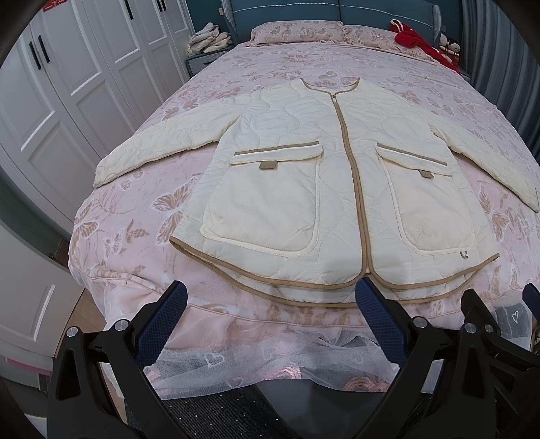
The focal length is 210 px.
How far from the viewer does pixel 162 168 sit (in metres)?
0.409

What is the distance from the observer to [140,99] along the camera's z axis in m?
1.050

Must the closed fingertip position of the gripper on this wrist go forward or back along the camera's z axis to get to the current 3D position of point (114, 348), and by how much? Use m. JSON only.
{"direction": "back", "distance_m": 0.084}

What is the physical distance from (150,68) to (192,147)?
1349 mm

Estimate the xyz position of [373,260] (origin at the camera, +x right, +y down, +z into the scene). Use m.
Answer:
(0.122, 0.048, 0.220)

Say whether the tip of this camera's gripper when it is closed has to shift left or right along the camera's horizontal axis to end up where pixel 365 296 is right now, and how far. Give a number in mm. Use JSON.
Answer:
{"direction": "right", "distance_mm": 49}

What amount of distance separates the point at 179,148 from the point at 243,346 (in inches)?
15.91

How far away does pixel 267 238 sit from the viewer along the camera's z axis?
0.825 feet

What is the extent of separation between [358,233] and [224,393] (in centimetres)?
25.2

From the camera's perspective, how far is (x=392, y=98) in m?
0.414

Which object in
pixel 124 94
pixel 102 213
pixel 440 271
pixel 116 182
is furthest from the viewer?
pixel 124 94

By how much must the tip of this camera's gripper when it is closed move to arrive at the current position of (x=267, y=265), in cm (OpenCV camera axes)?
(-0.2, 1.9, 10.7)

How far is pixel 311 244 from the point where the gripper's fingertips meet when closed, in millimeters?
122

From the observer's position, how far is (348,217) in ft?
0.838

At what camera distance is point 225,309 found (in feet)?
0.779

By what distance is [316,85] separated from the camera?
54.6cm

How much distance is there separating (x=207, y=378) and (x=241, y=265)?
14.1cm

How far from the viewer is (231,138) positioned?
394 mm

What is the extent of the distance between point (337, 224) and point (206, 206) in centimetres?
18.4

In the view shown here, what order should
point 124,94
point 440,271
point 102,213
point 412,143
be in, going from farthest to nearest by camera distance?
point 124,94
point 102,213
point 412,143
point 440,271

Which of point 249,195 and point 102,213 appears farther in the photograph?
point 102,213

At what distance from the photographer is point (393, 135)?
34.1 centimetres

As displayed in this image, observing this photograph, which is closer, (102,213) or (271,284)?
(271,284)

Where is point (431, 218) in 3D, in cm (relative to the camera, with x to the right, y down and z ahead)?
(22.7, 0.0, 22.6)

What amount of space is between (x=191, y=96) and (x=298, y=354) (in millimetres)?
810

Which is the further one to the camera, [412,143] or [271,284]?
[412,143]

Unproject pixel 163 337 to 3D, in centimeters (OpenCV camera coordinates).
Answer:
(-4.8, 5.4, 7.4)
